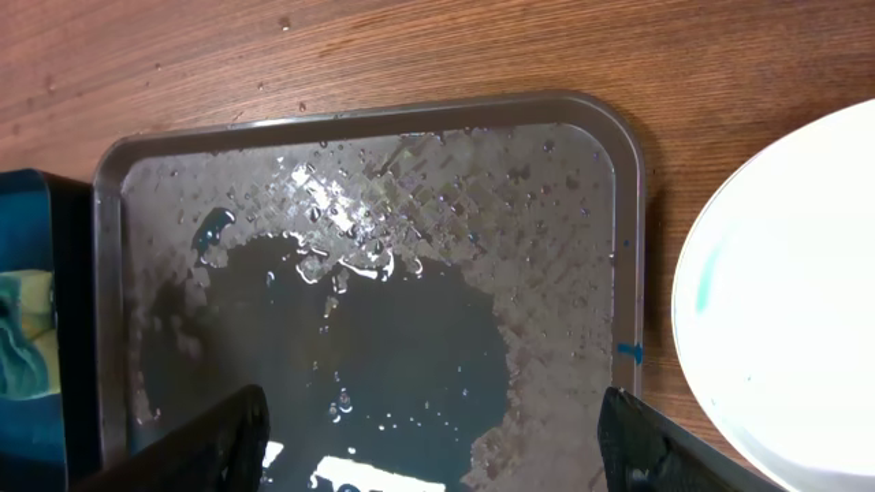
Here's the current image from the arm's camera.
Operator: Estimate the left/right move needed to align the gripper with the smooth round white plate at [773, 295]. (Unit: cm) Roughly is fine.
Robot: Right by 16 centimeters.
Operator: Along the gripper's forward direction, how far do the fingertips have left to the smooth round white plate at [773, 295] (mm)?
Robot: 113 millimeters.
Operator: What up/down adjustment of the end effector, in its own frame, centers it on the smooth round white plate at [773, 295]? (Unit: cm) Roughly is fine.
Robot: Down by 4 centimeters.
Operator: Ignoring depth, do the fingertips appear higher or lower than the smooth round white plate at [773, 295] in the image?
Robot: Lower.
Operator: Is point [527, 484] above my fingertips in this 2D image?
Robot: No.
